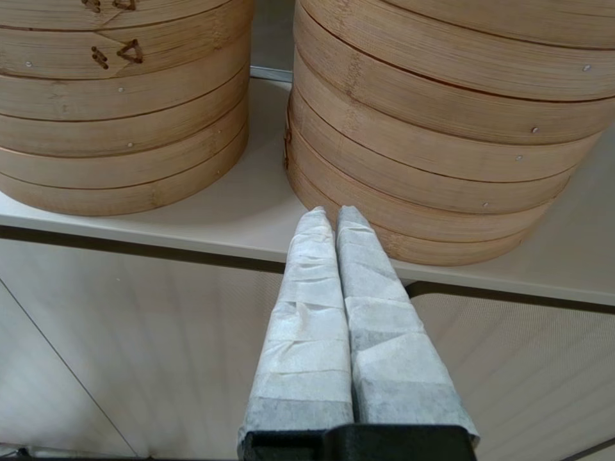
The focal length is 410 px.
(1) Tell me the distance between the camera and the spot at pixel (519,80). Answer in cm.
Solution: 21.3 centimeters
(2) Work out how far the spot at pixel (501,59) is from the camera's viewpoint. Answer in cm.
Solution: 20.6 centimeters
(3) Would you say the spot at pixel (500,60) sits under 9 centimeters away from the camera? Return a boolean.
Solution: false
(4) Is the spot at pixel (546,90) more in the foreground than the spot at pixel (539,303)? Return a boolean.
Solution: true
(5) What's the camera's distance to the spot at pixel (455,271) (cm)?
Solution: 32.2 centimeters
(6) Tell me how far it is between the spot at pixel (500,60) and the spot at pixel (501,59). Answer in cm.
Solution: 0.1 centimeters
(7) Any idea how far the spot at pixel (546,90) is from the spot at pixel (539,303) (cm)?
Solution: 18.9 centimeters
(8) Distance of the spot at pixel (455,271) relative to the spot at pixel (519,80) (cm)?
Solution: 15.4 centimeters
